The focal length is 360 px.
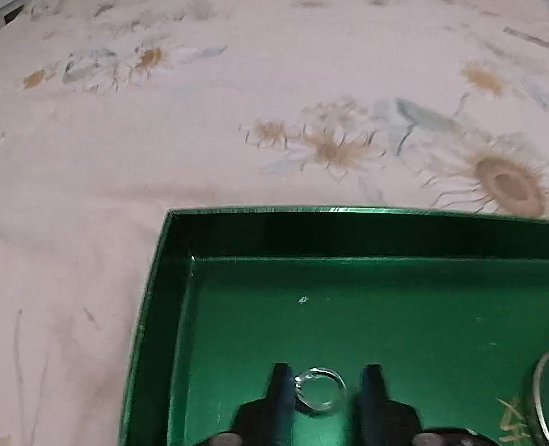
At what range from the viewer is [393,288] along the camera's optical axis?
0.152m

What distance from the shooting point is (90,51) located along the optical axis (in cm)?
40.9

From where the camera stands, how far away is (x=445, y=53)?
0.363m

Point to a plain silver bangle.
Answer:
[548, 407]

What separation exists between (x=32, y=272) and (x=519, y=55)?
0.641 meters

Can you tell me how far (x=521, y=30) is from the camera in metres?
0.568

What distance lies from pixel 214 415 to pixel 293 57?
31.4cm

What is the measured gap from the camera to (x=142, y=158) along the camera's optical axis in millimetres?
220

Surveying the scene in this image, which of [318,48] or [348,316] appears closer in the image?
[348,316]

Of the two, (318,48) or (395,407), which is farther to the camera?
(318,48)

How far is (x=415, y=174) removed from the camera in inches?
7.80

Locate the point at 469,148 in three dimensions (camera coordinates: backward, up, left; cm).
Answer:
(-22.1, 5.8, -13.5)

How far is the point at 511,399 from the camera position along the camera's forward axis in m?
0.112

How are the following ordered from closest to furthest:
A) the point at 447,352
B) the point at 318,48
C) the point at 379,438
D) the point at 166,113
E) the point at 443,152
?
the point at 379,438 < the point at 447,352 < the point at 443,152 < the point at 166,113 < the point at 318,48

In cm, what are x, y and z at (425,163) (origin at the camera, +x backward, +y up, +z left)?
(-20.6, 3.9, -9.2)

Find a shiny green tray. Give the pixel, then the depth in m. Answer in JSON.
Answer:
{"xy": [375, 220], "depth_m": 0.148}

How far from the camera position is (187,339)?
5.60 inches

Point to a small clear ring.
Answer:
(318, 392)

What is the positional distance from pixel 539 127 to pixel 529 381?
257 millimetres

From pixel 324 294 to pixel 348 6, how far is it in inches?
20.55

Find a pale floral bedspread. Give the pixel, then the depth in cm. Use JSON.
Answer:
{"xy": [144, 148], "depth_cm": 22.8}
